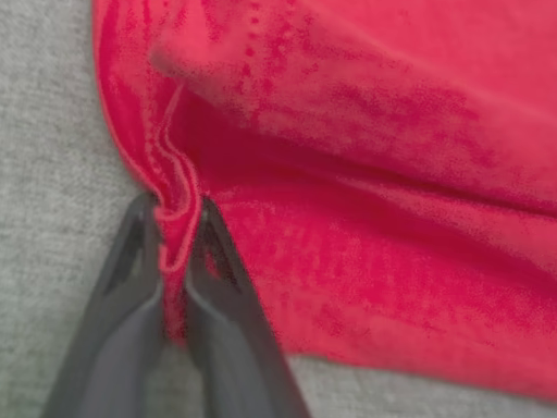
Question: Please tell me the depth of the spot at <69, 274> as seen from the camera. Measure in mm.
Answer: Estimated at 89 mm.

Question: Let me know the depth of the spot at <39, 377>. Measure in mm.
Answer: 82 mm or so.

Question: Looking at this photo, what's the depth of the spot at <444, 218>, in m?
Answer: 0.111 m from the camera.

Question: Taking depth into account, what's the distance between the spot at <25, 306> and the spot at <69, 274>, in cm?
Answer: Close to 0.9 cm.

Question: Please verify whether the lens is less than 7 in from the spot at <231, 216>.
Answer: Yes.

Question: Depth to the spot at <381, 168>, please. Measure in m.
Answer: Around 0.108 m.

